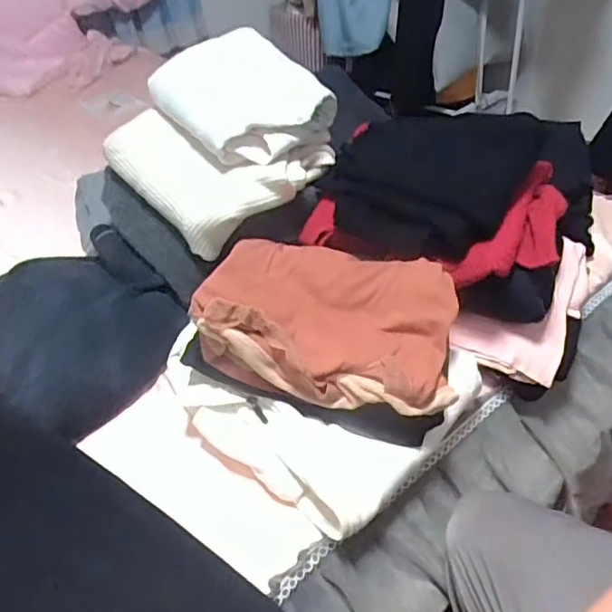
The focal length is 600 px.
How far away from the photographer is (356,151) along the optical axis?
83.8cm

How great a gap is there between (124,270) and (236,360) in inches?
12.40

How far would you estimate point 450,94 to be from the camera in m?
2.15

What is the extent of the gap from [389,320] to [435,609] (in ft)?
1.04

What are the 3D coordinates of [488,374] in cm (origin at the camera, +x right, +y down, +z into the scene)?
(23.0, 8.6, 75.3)

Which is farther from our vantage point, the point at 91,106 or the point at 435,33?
the point at 435,33

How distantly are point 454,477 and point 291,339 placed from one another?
265 mm

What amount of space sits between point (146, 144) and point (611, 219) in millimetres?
759

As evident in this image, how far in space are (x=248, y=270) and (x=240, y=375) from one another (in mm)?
125

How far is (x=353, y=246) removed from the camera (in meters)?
0.80

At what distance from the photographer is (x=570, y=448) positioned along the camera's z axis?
0.79 m

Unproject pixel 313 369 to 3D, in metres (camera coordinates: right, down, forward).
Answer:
(0.008, 0.066, 0.621)

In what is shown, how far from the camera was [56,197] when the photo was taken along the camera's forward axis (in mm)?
1237

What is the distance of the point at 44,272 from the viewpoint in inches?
33.49

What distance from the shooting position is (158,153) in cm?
87.2

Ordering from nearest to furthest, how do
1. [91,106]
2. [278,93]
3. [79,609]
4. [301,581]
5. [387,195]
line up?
1. [79,609]
2. [301,581]
3. [387,195]
4. [278,93]
5. [91,106]

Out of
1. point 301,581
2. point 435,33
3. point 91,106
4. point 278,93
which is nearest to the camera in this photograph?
point 301,581

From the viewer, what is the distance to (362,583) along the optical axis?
630 millimetres

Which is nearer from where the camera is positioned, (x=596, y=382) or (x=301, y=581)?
(x=301, y=581)

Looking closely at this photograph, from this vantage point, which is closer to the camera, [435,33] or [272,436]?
[272,436]

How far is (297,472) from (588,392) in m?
0.43

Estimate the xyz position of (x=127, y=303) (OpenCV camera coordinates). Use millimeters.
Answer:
(-221, -3, 738)

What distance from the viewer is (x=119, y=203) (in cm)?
90.3
